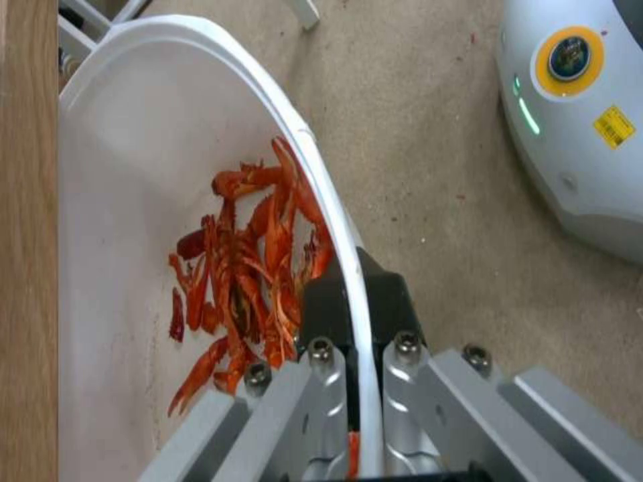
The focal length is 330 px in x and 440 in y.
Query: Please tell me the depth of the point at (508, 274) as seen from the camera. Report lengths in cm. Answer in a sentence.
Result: Along the camera's viewing axis, the point at (508, 274) is 69.3 cm out.
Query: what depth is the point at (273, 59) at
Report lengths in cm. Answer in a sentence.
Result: The point at (273, 59) appears at a camera distance of 106.0 cm.
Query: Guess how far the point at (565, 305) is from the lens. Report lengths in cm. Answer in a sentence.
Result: Measured from the camera, the point at (565, 305) is 64.3 cm away.
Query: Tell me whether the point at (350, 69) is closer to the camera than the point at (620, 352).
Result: No
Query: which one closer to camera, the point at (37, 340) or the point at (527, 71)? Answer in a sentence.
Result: The nearer to the camera, of the point at (37, 340) and the point at (527, 71), is the point at (37, 340).
